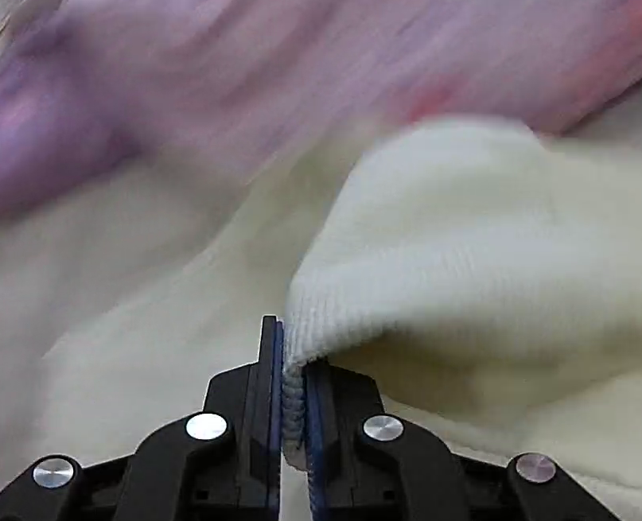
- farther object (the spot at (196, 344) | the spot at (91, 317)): the spot at (91, 317)
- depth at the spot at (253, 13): 18.9 inches
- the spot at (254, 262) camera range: 17.1 inches
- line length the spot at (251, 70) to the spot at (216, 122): 2.7 inches
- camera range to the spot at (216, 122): 20.0 inches
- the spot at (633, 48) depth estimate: 12.6 inches
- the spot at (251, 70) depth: 19.1 inches
